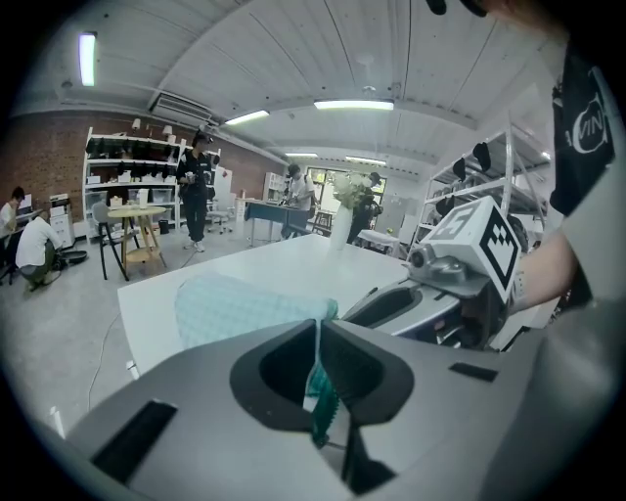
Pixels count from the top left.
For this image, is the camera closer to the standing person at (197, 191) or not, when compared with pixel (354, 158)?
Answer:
yes
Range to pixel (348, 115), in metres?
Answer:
2.39 m or so.
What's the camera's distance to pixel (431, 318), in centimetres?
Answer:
9 cm.
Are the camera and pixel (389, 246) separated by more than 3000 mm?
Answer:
no
